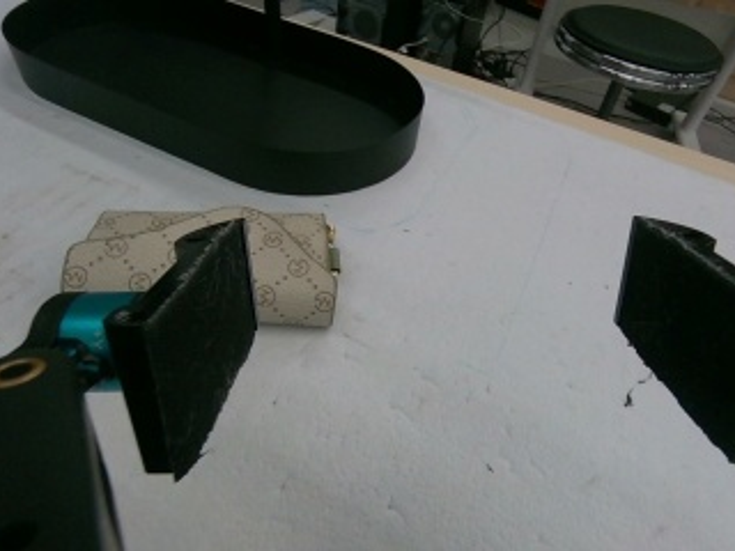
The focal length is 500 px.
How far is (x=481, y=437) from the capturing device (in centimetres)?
19.5

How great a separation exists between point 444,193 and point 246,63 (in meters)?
0.200

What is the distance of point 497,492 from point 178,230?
6.57 inches

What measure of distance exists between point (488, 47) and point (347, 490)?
212.1 centimetres

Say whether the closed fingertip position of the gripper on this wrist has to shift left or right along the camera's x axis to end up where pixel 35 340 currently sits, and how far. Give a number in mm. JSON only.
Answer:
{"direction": "left", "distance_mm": 66}

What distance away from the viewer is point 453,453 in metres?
0.189

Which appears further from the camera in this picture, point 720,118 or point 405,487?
point 720,118

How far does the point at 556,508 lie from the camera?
17.7 cm

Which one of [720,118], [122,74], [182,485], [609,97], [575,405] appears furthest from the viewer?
[720,118]

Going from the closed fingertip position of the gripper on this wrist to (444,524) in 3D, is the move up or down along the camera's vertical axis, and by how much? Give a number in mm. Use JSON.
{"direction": "down", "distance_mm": 78}

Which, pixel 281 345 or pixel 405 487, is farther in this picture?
pixel 281 345

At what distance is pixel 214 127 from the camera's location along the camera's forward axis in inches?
12.86

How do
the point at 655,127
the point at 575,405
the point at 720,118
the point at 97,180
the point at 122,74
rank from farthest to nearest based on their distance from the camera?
1. the point at 720,118
2. the point at 655,127
3. the point at 122,74
4. the point at 97,180
5. the point at 575,405

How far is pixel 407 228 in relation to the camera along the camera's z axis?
0.918 ft

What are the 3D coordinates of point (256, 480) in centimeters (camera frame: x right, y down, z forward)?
(-3.9, 7.2, 17.7)

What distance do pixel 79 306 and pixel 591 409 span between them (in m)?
0.197

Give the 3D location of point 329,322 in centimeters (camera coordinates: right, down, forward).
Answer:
(-1.6, 2.0, 21.6)

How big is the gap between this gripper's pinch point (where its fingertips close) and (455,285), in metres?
0.144

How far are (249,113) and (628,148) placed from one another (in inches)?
11.07

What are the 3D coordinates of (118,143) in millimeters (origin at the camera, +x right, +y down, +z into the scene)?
(-149, -79, 306)

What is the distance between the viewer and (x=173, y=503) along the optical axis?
0.557ft

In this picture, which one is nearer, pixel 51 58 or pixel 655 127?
pixel 51 58

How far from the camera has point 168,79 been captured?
14.33 inches

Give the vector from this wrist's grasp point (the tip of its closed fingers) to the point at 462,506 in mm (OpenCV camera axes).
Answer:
(19, 74, 64)

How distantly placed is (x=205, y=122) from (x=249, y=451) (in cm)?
22.8

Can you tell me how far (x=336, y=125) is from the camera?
34.3 cm

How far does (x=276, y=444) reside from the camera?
0.187 meters
